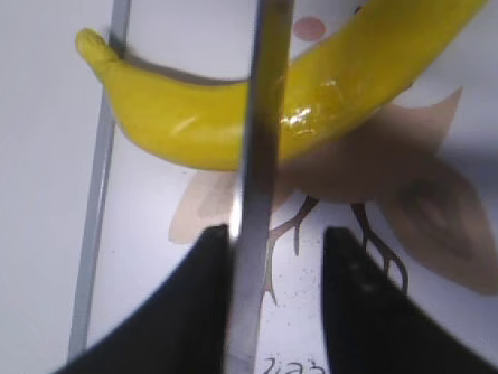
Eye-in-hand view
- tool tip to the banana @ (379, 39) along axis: 99 mm.
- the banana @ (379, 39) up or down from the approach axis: Up.
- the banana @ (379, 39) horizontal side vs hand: Right.
